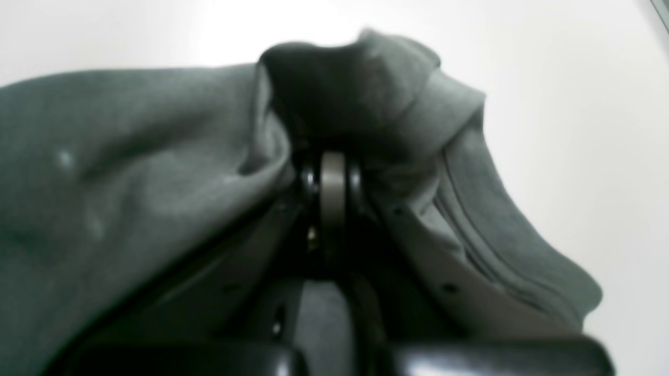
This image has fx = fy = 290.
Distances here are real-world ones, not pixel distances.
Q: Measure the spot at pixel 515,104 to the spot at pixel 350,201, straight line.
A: Just about 4.9 inches.
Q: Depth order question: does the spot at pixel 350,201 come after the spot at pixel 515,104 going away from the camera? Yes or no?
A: no
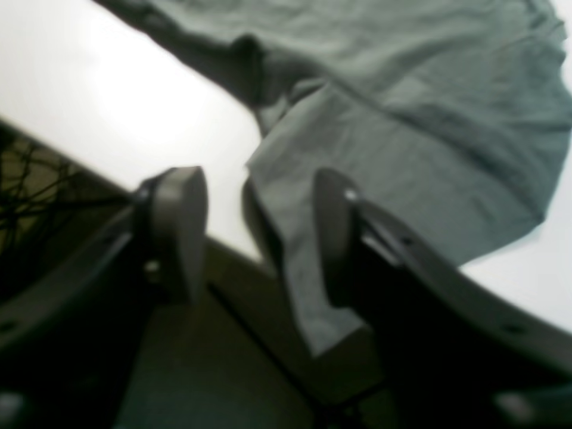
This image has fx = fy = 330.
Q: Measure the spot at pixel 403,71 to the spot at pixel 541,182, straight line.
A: Just about 5.1 inches.
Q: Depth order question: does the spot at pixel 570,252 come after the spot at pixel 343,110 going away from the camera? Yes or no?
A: yes
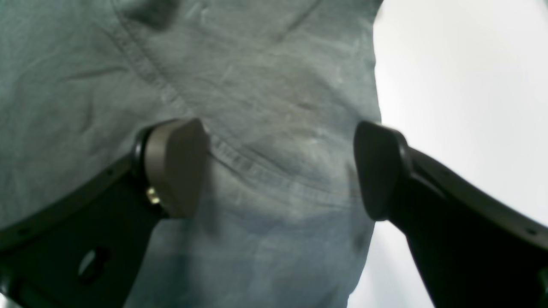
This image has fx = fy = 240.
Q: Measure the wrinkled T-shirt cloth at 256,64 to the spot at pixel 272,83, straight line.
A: Just about 0.4 inches.
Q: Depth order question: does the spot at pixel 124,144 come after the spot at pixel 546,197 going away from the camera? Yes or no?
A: no
